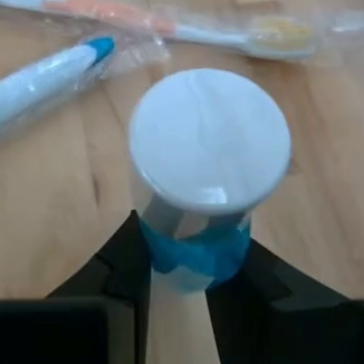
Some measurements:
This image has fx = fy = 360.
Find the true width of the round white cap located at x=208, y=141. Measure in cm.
2.5 cm

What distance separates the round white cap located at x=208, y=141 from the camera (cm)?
5.5 cm

